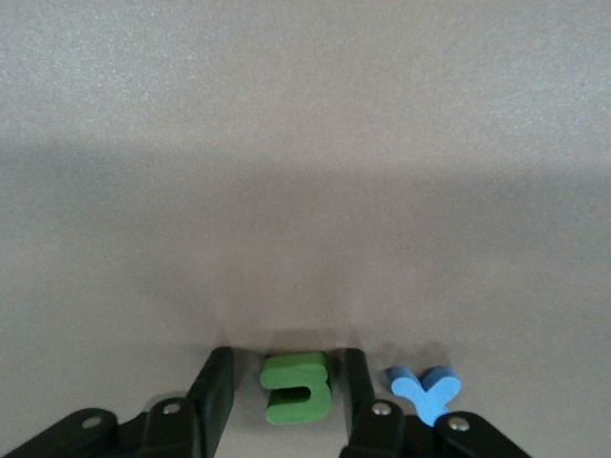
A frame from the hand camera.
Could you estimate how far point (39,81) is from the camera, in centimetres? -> 13.8 centimetres
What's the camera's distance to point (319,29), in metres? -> 0.131 metres
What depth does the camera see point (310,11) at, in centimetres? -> 13.0 centimetres
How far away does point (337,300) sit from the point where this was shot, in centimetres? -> 14.9 centimetres
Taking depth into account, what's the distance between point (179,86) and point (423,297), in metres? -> 0.107 metres
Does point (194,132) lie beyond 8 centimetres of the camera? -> Yes
